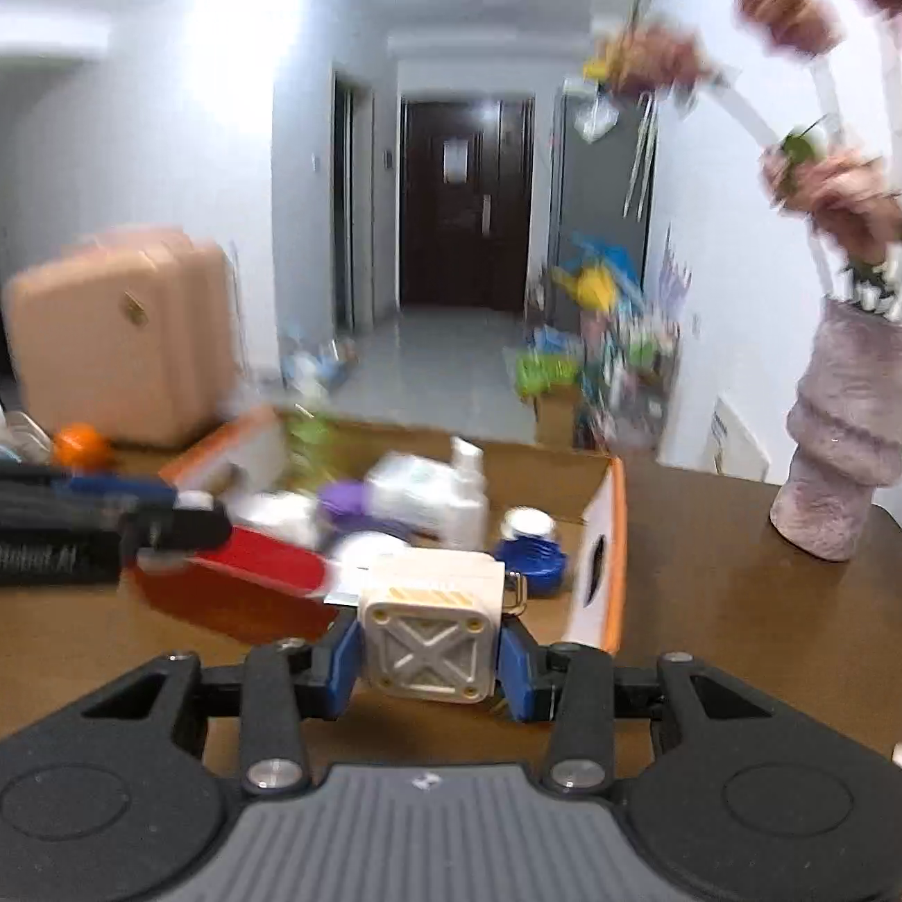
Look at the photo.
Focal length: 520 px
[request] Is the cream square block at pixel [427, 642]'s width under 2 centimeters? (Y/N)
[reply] N
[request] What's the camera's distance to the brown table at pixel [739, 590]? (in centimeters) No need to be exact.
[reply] approx. 37 centimeters
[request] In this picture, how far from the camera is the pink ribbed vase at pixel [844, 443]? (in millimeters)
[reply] approx. 343 millimeters
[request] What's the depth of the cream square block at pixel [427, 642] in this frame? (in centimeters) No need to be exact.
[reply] approx. 13 centimeters
